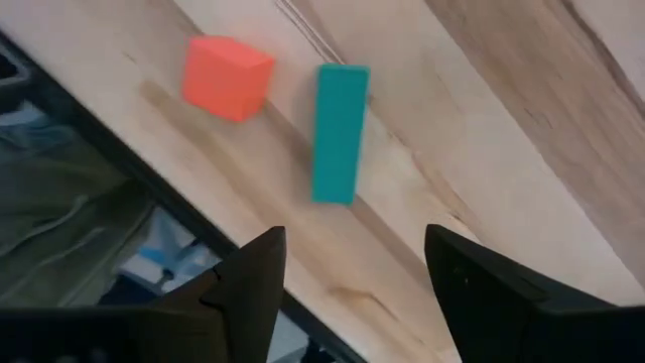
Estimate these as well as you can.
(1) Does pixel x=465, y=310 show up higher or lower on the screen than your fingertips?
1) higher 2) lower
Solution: 2)
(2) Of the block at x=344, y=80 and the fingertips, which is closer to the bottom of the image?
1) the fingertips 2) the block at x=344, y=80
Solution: 1)
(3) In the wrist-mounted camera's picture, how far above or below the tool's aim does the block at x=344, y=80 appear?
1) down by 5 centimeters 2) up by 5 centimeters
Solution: 2)
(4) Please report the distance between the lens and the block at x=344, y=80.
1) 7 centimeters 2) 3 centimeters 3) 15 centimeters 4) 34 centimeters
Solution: 3)
